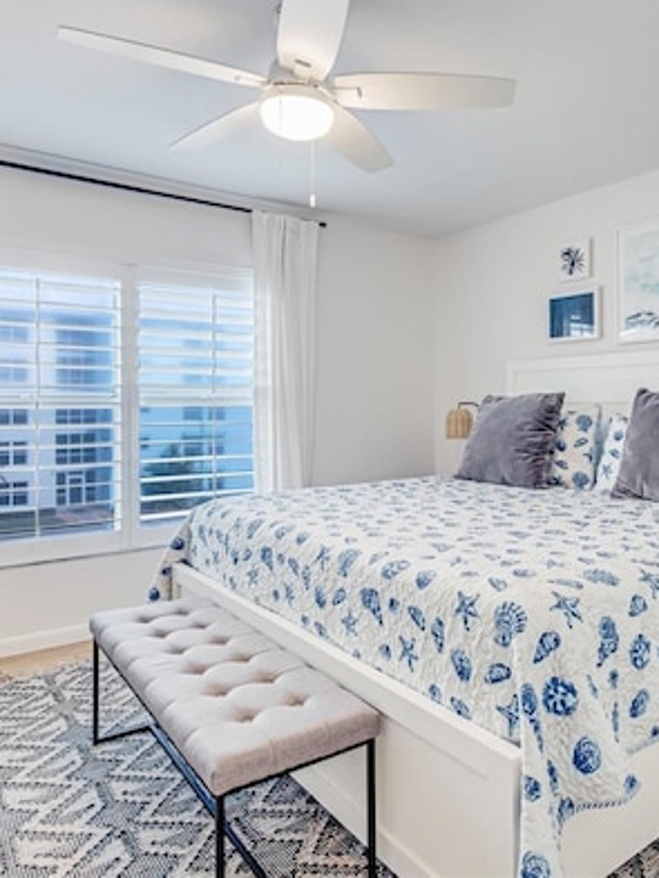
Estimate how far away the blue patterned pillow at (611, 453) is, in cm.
330.5
